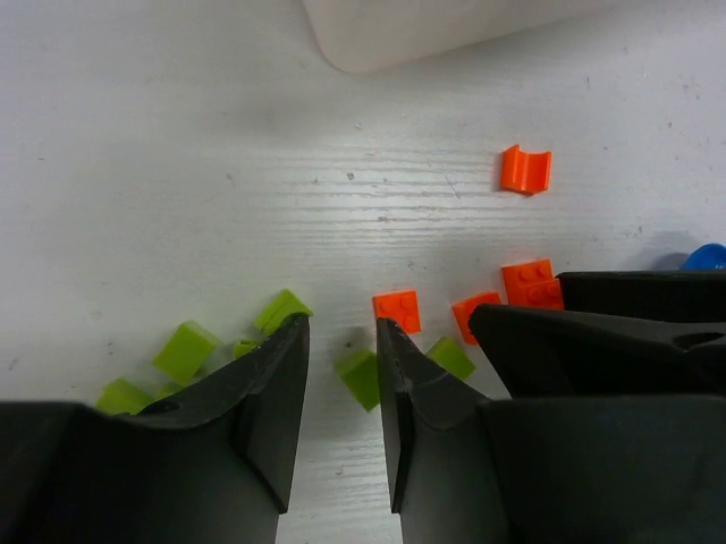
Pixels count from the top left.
Query: If this photo were flipped top-to-bottom, would the green brick seen at x=193, y=342 be to the left or right of the stray orange brick seen at x=525, y=170?
Result: Left.
Query: After an up-down flip of the picture, where would the stray orange brick seen at x=525, y=170 sit relative to the green brick seen at x=193, y=342: left or right?
Result: Right.
